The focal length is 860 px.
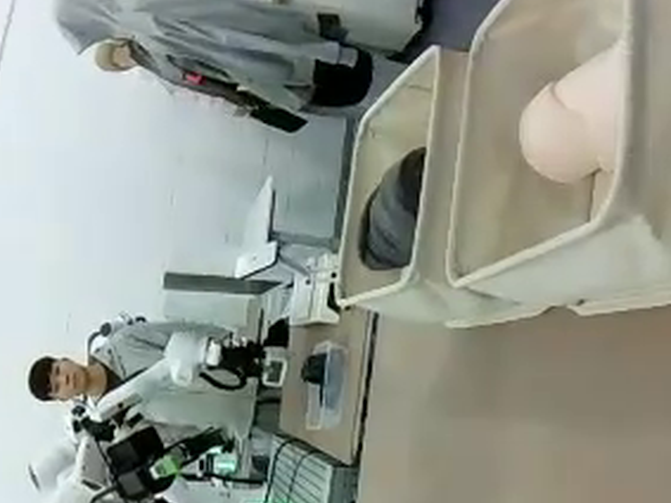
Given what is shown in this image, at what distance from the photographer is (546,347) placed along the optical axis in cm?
73.9

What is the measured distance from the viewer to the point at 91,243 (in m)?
5.445

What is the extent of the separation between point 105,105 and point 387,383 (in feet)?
15.864

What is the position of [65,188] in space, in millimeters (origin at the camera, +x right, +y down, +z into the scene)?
(-1765, -437, 5463)

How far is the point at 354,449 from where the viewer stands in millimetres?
2036

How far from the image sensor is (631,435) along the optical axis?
1.894 feet

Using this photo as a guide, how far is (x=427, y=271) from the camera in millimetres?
702

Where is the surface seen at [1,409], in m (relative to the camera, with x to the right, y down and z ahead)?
(-2.131, 0.963, 5.128)

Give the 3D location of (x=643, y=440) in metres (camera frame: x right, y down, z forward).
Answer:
(0.214, 0.127, 0.560)

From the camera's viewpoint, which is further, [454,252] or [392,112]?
[392,112]

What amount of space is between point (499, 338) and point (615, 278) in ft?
1.087

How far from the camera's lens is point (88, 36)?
283.6 cm

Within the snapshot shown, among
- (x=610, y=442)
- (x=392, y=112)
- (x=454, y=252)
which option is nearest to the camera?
(x=610, y=442)

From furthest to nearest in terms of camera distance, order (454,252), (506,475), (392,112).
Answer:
1. (392,112)
2. (506,475)
3. (454,252)

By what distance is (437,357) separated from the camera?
3.288ft

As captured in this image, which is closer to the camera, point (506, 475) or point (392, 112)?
point (506, 475)

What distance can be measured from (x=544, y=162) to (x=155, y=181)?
16.777ft

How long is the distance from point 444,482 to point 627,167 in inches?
22.94

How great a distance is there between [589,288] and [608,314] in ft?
0.302

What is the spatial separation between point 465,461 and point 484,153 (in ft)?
1.121

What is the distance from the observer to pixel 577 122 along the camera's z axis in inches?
23.74

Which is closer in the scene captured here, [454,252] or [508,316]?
[454,252]

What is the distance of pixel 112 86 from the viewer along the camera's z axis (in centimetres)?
561.6
